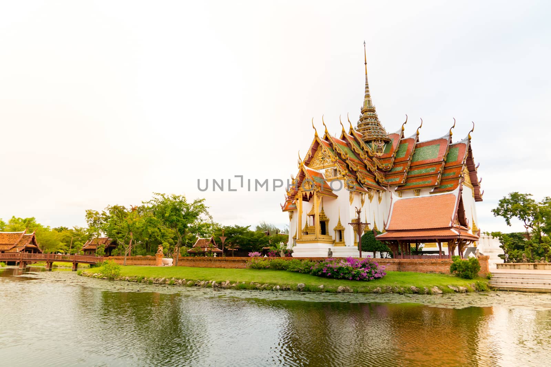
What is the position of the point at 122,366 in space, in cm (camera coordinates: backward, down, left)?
(-541, 293, 245)

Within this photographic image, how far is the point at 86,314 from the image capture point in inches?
391

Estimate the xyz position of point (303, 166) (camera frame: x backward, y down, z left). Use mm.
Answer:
(-23922, -1216, -1957)

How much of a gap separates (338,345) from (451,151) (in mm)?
26330

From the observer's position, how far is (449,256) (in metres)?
18.8

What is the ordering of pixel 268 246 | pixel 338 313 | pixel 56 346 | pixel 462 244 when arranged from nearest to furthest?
pixel 56 346 < pixel 338 313 < pixel 462 244 < pixel 268 246

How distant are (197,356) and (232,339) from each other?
50.8 inches

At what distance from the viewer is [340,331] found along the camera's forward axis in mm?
7730

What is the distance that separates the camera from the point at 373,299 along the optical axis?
13.0 meters

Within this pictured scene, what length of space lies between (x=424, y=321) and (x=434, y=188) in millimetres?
19882

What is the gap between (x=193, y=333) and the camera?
7617 mm

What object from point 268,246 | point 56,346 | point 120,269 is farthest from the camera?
point 268,246

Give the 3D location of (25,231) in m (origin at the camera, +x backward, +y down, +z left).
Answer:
(-44.66, 6.31, 32.93)

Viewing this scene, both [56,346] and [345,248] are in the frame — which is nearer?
[56,346]

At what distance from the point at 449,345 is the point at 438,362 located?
1.20 m

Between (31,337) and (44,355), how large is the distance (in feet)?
5.72

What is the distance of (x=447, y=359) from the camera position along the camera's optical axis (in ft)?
18.7

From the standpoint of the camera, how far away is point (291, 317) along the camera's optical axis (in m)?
9.34

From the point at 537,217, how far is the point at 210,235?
34.7 m

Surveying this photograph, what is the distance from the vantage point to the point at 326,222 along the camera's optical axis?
2533 centimetres

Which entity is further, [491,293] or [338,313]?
[491,293]

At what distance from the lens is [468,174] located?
2927 centimetres
